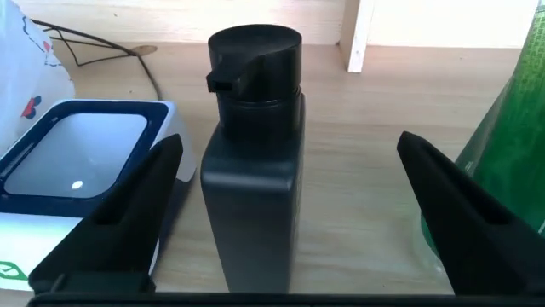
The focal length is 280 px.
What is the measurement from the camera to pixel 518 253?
6.6 centimetres

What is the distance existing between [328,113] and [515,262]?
0.24 metres

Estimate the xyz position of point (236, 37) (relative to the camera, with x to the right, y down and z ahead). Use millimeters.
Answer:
(-11, -36, 86)

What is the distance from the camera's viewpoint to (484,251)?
0.07 meters

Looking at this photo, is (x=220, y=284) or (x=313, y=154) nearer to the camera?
(x=220, y=284)

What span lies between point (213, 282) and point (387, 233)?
0.391 ft

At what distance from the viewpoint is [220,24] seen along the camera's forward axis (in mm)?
450

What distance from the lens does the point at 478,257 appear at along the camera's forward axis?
75 mm

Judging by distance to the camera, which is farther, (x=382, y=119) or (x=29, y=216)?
(x=382, y=119)

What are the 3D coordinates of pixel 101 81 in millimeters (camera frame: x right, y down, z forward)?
(-235, -101, 385)

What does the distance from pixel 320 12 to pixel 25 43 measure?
35.9 cm

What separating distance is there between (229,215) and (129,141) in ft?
0.35

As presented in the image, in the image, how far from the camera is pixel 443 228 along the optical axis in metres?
0.09

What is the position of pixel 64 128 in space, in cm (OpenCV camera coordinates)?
(-13.9, -1.8, 18.7)

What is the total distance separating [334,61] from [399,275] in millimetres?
300

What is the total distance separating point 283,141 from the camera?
0.335 ft

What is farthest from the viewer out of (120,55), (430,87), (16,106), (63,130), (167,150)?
(120,55)

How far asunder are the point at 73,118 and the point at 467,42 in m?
0.48

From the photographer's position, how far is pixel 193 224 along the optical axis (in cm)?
20.0

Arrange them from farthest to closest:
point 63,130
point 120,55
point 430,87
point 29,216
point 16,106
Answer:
point 120,55, point 430,87, point 16,106, point 63,130, point 29,216

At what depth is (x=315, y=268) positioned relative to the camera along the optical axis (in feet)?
0.57

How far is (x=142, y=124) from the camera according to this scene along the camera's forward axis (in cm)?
18.4

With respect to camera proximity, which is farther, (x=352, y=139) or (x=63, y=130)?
(x=352, y=139)
